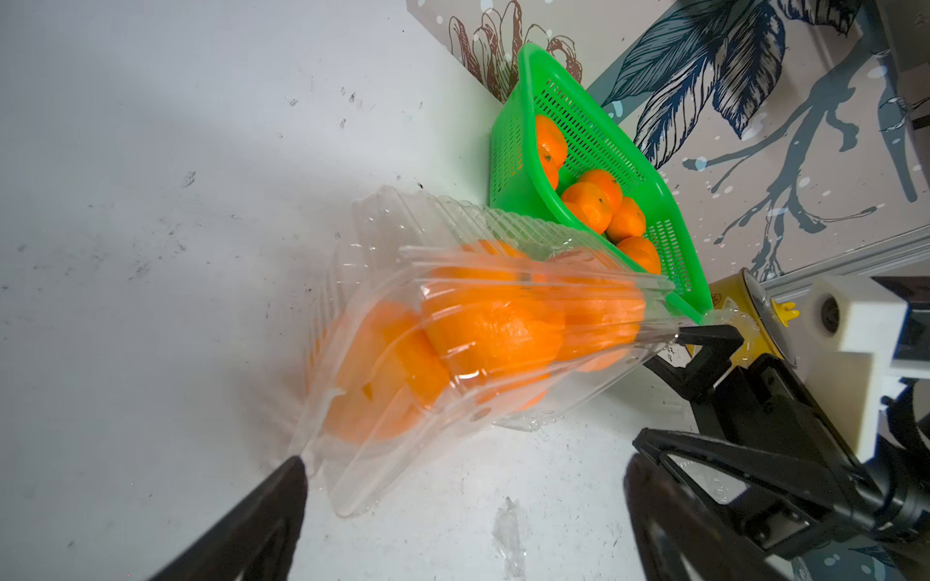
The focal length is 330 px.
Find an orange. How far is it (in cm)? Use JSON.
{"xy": [582, 194], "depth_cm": 43.1}
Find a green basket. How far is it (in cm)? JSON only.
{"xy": [547, 93], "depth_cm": 44.2}
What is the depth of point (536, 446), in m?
0.291
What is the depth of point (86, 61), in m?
0.187
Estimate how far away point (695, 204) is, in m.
0.654
